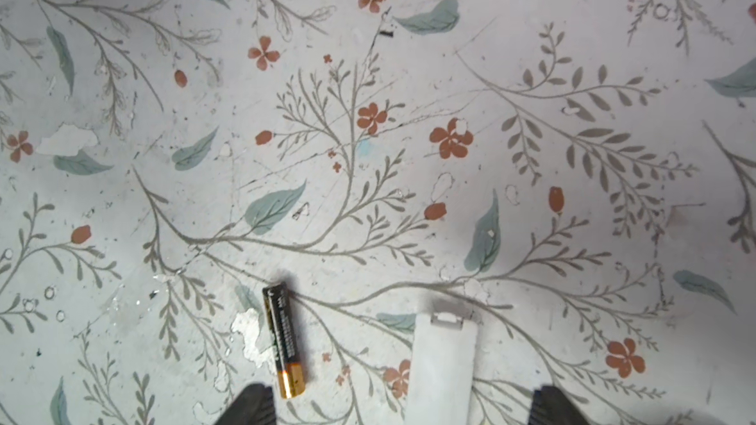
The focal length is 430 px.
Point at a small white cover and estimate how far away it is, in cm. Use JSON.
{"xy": [438, 390], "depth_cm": 16.9}
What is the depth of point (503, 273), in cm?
17.6
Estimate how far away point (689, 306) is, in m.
0.166
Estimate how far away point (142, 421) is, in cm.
19.5
